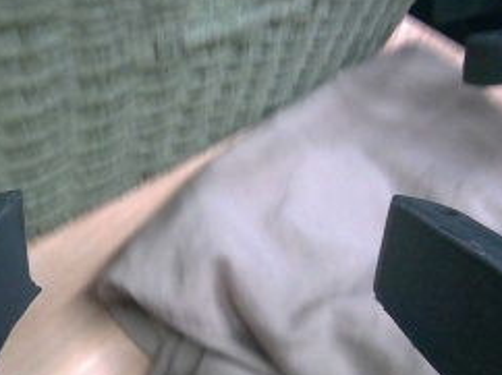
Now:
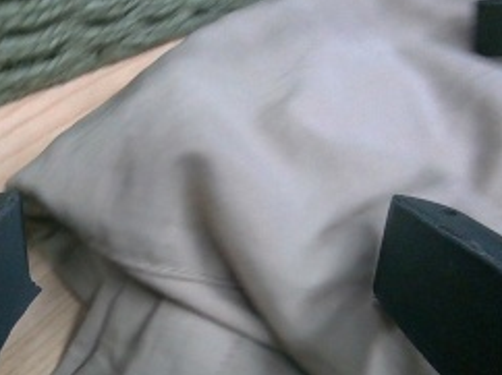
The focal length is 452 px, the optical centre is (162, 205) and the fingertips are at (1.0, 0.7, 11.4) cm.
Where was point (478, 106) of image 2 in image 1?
[423, 194]
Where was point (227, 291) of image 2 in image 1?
[247, 346]
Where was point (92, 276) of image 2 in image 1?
[155, 339]
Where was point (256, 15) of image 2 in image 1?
[256, 142]
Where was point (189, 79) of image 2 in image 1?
[209, 194]
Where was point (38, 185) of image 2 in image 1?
[124, 280]
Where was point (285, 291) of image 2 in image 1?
[287, 342]
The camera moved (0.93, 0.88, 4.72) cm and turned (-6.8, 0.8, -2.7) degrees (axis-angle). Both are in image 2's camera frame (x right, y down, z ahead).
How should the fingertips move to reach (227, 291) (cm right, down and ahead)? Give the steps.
Same point in image 1: (247, 346)
Lens distortion: small
Corrected for the turn = (247, 346) rotated by (6.8, -0.8, 2.7) degrees = (233, 292)
Parallax in x = 233 - 227 = 6 px, too small to triangulate
Depth by eye ≈ 9.2 cm
Right of the camera = (x - centre x) · depth / focal length = (227 - 162) · 9.2 / 452 = 1.3 cm
Down from the camera = (y - centre y) · depth / focal length = (291 - 205) · 9.2 / 452 = 1.8 cm
Offset = (right, down, depth) - fingertips = (1.3, 1.8, 9.2) - (1.0, 0.7, 11.4) = (0.3, 1.1, -2.2) cm
If I closed now, would that point be between the fingertips? yes
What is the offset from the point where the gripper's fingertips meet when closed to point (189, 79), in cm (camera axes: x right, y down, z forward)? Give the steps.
Same point in image 1: (209, 194)
Lens distortion: small
Corrected for the turn = (209, 194) rotated by (6.8, -0.8, 2.7) degrees = (205, 142)
Parallax in y = 142 - 79 = 63 px
Pixels from centre = 142 - 205 = -63 px
Depth = (focal length · move down - pixels from centre · move ahead) / parallax = (452 · 0.88 - (-63) · 4.72) / 63 = (397.76 - (-297.36)) / 63 = 695.12 / 63 = 11.0 cm
Right of the camera = (x - centre x) · depth / focal length = (189 - 162) · 11.0 / 452 = 0.7 cm
Down from the camera = (y - centre y) · depth / focal length = (79 - 205) · 11.0 / 452 = -3.1 cm
Offset = (right, down, depth) - fingertips = (0.7, -3.1, 11.0) - (1.0, 0.7, 11.4) = (-0.3, -3.8, -0.4) cm
If I closed now, would that point be between the fingertips? no
